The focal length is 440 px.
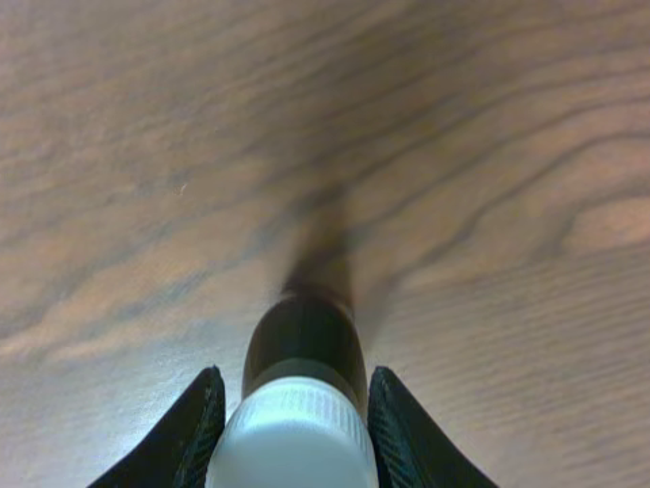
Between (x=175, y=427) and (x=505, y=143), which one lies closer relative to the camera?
(x=175, y=427)

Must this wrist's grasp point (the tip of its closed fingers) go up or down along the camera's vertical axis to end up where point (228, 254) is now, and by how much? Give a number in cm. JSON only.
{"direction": "up", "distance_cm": 3.0}

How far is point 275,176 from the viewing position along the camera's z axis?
183 millimetres

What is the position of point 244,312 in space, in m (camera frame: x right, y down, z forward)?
(-0.034, 0.029, 0.183)

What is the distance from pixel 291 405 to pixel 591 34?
0.633 feet

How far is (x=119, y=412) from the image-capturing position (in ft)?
0.600

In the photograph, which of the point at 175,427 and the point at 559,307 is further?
the point at 559,307

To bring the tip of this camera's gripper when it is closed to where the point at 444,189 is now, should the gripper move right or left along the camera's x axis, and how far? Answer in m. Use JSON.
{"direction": "right", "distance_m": 0.055}

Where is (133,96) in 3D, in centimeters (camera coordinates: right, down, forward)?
(-8.2, -6.3, 18.2)

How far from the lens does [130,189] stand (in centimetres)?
18.2

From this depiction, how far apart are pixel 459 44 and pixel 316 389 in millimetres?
160

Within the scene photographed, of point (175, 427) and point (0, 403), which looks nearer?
point (175, 427)

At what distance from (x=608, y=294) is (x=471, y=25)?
0.404ft

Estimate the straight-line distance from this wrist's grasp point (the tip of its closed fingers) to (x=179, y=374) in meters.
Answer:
0.106

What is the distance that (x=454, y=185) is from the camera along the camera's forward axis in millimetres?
183

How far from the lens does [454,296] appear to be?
0.602 ft

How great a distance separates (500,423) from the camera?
0.184m

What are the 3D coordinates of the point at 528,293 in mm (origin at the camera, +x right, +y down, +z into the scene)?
(83, 20, 184)

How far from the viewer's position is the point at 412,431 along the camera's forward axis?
0.069 metres

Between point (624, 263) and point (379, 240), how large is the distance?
0.325 ft

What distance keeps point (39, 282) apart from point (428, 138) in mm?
177

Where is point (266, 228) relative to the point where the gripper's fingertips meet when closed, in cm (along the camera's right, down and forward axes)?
(-1.9, -4.1, 8.8)

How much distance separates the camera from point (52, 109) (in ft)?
0.597

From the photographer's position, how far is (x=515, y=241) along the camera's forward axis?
0.602 ft
